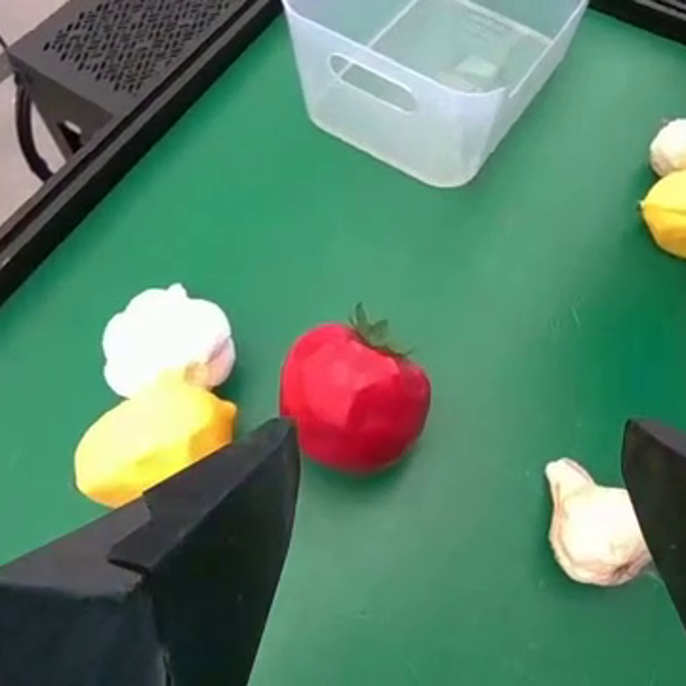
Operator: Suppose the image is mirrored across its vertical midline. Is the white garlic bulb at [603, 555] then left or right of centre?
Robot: left
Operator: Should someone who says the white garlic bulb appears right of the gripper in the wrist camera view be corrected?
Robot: no
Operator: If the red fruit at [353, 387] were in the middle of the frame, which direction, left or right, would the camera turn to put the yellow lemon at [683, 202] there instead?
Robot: right
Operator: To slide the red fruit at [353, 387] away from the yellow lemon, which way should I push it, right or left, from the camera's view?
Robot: left
